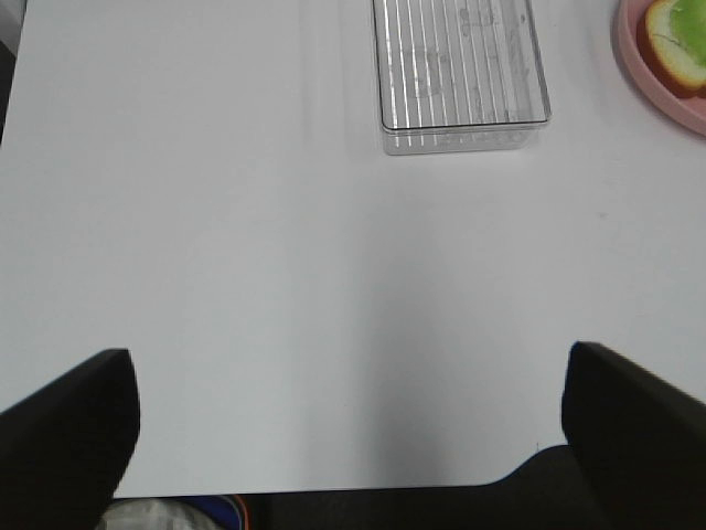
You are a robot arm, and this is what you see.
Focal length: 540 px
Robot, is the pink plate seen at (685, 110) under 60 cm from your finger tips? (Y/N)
Y.
